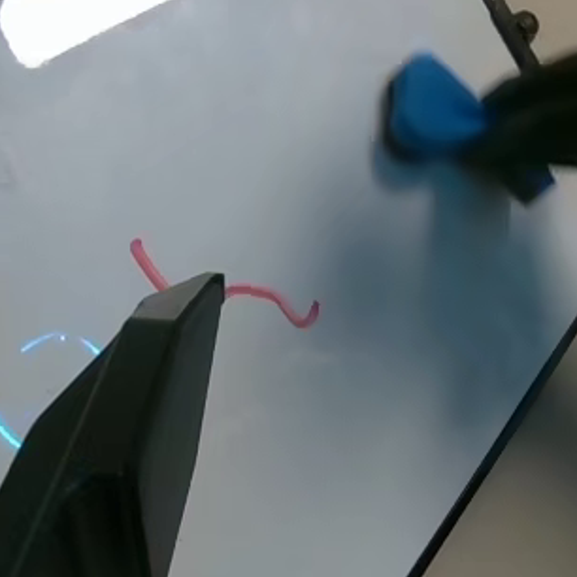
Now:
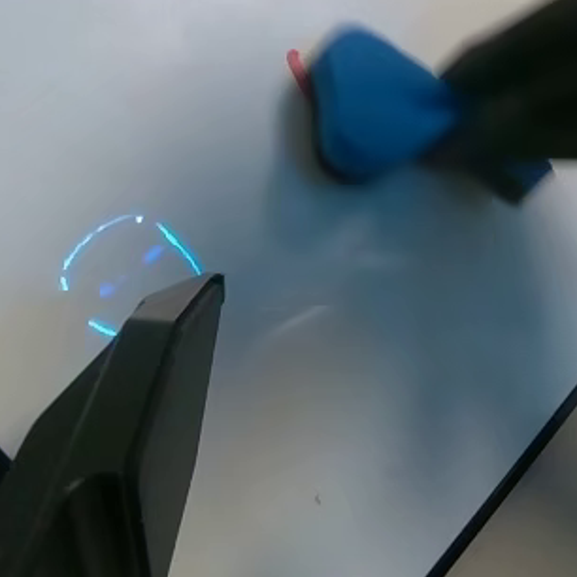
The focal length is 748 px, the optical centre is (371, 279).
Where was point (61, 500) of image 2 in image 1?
on the gripper
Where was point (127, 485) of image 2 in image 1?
on the gripper
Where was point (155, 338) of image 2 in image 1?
on the gripper
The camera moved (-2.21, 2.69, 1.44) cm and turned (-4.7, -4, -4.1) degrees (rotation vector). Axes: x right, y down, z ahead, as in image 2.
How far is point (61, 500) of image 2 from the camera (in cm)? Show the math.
Match in image 1: it moves with the camera, so can't triangulate
Depth ≈ 7.3 cm
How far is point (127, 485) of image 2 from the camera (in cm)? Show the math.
Match in image 1: it moves with the camera, so can't triangulate
Depth ≈ 7.8 cm
